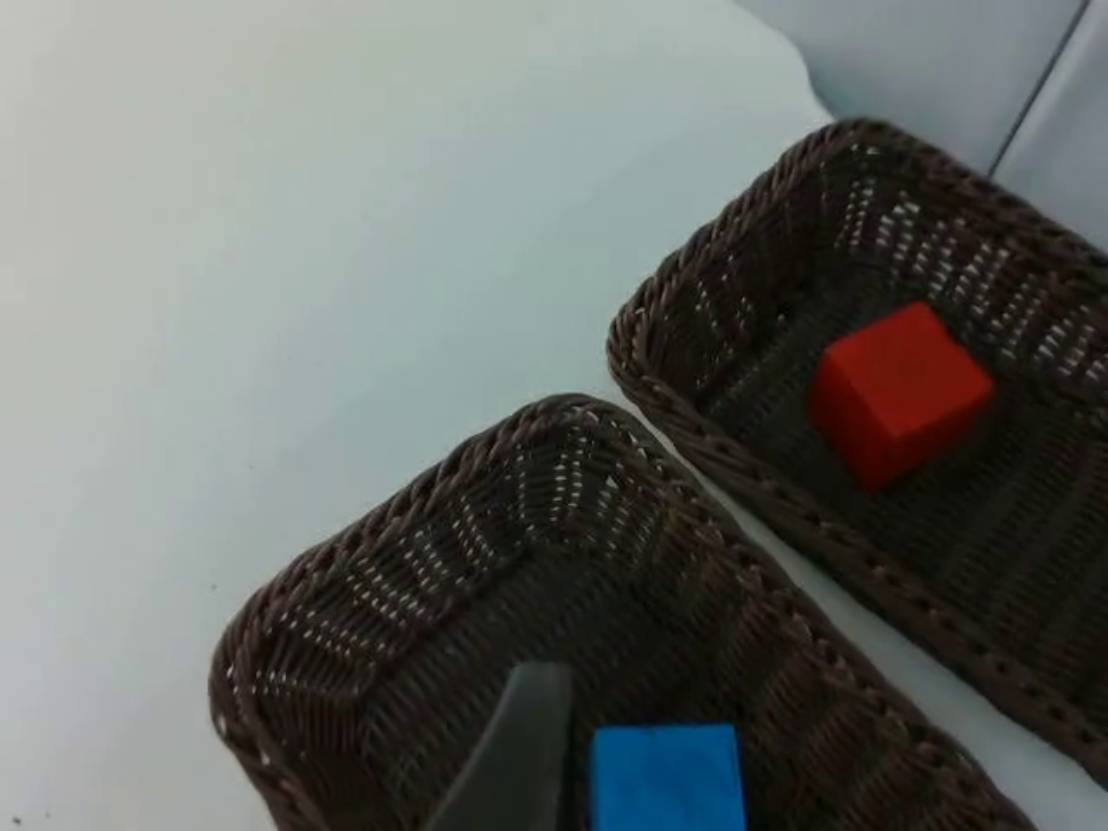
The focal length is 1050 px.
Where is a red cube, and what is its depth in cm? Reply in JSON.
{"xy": [902, 388], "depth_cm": 42.3}
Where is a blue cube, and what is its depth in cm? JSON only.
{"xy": [667, 779], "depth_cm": 35.8}
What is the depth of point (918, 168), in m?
0.48
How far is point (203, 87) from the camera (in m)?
0.59
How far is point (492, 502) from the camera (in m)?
0.43
